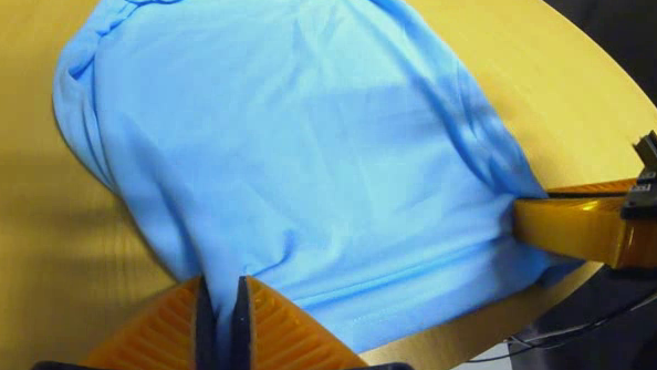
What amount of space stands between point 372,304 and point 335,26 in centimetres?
23.8

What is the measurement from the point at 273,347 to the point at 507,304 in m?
0.14

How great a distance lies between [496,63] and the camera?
29.7 cm

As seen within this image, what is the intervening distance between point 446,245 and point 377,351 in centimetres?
6.7

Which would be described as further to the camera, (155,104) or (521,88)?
(521,88)

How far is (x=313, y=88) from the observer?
0.22m

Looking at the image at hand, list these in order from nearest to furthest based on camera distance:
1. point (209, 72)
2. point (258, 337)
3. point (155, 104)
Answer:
point (258, 337)
point (155, 104)
point (209, 72)

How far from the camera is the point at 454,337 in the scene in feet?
0.50

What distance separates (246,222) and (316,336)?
7.5cm

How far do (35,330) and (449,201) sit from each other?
0.22m

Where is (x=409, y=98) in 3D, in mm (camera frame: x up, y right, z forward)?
(63, 57, 232)

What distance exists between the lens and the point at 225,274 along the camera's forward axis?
0.14 metres

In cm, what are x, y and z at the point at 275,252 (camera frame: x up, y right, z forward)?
(-3.4, -2.2, 15.7)

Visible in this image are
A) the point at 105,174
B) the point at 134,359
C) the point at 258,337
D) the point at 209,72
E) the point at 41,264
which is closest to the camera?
the point at 134,359

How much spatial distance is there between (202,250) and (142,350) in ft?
0.21

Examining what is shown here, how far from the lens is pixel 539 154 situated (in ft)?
0.77

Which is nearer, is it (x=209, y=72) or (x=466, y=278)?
(x=466, y=278)

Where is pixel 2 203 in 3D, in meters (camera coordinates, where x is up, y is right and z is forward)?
(-0.020, -0.166, 0.130)

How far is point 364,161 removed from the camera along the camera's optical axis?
0.20 metres

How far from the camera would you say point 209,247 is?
0.14 metres

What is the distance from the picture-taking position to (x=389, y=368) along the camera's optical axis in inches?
3.26

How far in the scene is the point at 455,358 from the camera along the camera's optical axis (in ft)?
0.48

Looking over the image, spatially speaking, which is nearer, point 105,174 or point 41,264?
point 41,264
